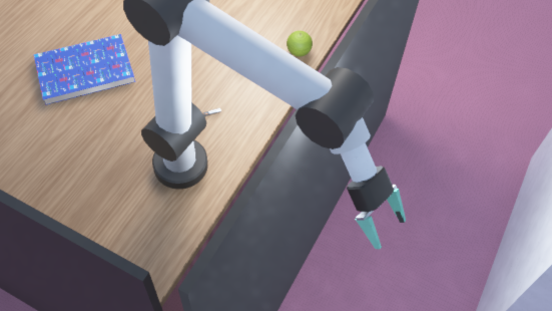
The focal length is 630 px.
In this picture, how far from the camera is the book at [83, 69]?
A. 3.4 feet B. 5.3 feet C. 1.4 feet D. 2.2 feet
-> B.
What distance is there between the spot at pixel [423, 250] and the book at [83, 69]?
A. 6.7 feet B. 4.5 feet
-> B.
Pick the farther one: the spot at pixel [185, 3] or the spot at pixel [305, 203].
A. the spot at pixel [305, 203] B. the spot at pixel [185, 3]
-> A.
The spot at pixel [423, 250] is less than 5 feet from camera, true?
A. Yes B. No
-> B.
